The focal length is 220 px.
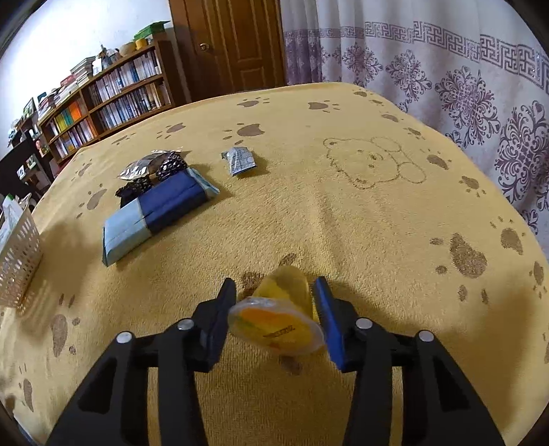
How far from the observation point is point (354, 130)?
25.7 cm

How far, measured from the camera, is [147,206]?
0.567 ft

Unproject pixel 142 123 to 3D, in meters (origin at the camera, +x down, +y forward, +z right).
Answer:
(-0.243, 0.413, -0.320)

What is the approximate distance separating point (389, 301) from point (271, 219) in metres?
0.103

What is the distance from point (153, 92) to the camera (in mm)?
1190

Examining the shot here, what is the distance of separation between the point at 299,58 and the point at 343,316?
4.566 ft

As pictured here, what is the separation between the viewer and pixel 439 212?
0.150 meters

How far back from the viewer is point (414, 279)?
0.384ft

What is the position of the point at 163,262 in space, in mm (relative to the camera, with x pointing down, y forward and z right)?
(30, 149, -86)

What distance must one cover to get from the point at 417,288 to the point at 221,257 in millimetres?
135

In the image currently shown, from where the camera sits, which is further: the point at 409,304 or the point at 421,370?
the point at 409,304

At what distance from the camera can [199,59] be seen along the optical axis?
1.206 meters

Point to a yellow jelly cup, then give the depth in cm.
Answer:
(280, 312), 8.5 cm

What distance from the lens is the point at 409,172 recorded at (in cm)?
19.1

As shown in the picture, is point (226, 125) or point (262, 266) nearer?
point (262, 266)

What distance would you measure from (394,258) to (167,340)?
0.140 meters

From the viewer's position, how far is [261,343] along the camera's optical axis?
9.4 cm

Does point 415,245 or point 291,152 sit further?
point 291,152
